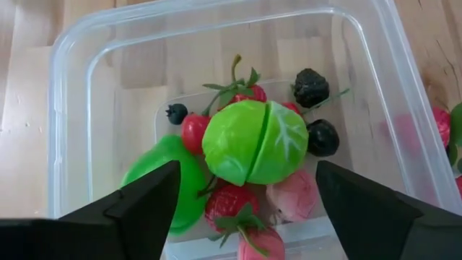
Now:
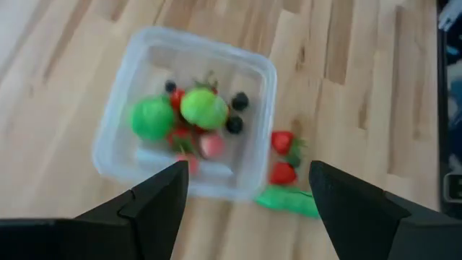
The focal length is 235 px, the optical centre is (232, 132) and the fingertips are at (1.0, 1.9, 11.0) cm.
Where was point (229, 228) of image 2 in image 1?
out of view
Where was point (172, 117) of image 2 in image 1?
[201, 179]
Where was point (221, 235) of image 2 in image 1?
out of view
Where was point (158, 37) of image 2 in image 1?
[113, 32]
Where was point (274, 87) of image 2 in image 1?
[396, 28]
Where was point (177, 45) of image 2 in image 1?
[158, 31]
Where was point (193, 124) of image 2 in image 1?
[244, 184]
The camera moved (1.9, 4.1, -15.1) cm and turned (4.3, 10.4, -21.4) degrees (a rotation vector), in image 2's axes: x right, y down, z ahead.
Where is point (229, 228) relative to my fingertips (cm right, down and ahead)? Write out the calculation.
Match in image 1: out of view, so can't triangulate
Depth by eye ~ 29.1 cm
Right of the camera ~ -0.5 cm
Down from the camera ~ 12.0 cm
Offset = (right, down, depth) - fingertips = (-0.5, 12.0, 29.1) - (1.0, 1.9, 11.0) = (-1.5, 10.1, 18.1) cm
Between the fingers? no
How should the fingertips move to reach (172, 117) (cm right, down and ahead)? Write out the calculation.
Match in image 1: (201, 179)
Lens distortion: small
Without the rotation = (201, 179) rotated by (-4.3, -10.4, 21.4) degrees = (136, 176)
Parallax in y = 176 - 117 = 59 px
Pixels from centre = 176 - 132 = 44 px
Depth = (focal length * move down - pixels from centre * move ahead) / parallax = (235 * 4.1 - 44 * (-15.1)) / 59 = (963.5 - (-664.4)) / 59 = 1627.9 / 59 = 27.6 cm
Right of the camera = (x - centre x) * depth / focal length = (172 - 232) * 27.6 / 235 = -7.0 cm
Down from the camera = (y - centre y) * depth / focal length = (117 - 132) * 27.6 / 235 = -1.8 cm
Offset = (right, down, depth) - fingertips = (-7.0, -1.8, 27.6) - (1.0, 1.9, 11.0) = (-8.0, -3.7, 16.6) cm
Between the fingers? no
